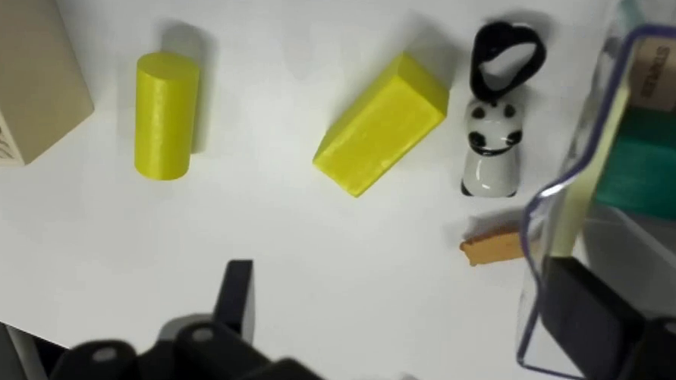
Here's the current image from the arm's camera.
The range from the camera to the yellow block near (x=382, y=126) is 25.2 centimetres.
The range from the camera to the point at (x=89, y=36) is 28.9 centimetres.
The range from the camera to the yellow cylinder near (x=165, y=116) is 27.4 centimetres.
The range from the camera to the point at (x=503, y=318) is 34.2 centimetres.
The range from the camera to the point at (x=588, y=46) is 24.4 centimetres.
The range from the camera to the point at (x=360, y=313) is 36.6 centimetres.
